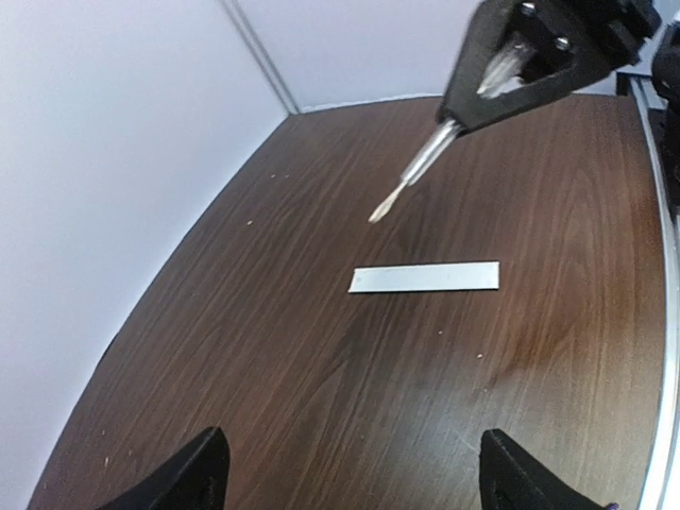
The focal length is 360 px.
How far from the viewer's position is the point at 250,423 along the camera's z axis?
0.319 m

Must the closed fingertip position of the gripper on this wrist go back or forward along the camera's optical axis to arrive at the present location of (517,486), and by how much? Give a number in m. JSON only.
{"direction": "back", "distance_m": 0.026}

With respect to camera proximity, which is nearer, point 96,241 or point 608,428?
point 608,428

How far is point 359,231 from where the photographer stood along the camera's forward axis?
42.5cm

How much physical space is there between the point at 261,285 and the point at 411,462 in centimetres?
28.0

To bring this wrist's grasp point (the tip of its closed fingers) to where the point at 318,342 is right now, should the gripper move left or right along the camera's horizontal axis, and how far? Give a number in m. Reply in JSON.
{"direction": "left", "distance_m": 0.032}

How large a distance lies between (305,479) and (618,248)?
1.141ft

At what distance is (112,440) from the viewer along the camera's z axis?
1.234 ft

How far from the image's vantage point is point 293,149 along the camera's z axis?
2.104 ft

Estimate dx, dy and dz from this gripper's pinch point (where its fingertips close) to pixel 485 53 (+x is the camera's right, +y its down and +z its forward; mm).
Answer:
(57, -144, 35)

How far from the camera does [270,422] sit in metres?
0.312

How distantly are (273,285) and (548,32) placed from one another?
0.379 m

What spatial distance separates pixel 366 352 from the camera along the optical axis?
12.56 inches

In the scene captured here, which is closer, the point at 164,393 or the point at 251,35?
the point at 164,393

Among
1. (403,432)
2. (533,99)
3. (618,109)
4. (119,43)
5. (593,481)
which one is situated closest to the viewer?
(533,99)

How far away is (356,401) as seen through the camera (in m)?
0.292

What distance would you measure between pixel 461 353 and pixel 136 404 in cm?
41.4

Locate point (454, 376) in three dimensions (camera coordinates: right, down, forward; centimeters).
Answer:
(8.5, 9.0, 27.1)

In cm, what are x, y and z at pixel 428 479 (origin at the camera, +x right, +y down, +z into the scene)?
(5.9, 15.8, 22.8)

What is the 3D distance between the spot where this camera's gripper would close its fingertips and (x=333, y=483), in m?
0.202

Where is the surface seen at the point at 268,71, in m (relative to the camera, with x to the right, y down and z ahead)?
(-0.185, -0.444, 0.727)

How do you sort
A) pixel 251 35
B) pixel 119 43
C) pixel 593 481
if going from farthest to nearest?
pixel 251 35 > pixel 119 43 > pixel 593 481

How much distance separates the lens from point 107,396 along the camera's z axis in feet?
1.426

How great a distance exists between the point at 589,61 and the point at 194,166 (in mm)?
671

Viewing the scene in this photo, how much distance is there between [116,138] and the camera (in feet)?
1.653

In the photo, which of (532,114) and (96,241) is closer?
(532,114)

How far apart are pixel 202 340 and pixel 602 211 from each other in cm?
48.3
